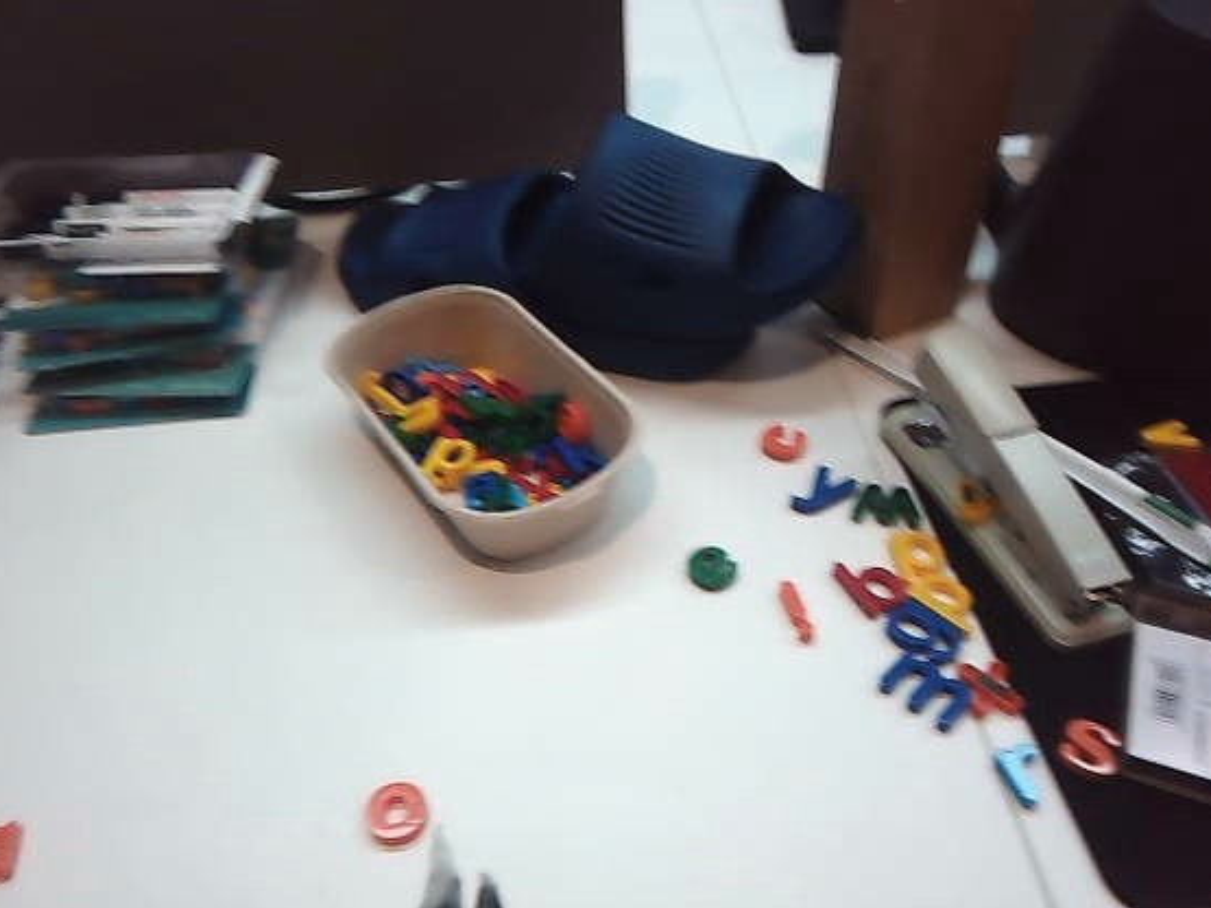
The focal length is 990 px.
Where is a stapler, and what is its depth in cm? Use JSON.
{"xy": [969, 437], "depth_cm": 46.4}
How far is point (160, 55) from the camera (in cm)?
63.3
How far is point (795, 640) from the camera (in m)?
0.443
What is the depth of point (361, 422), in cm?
56.8
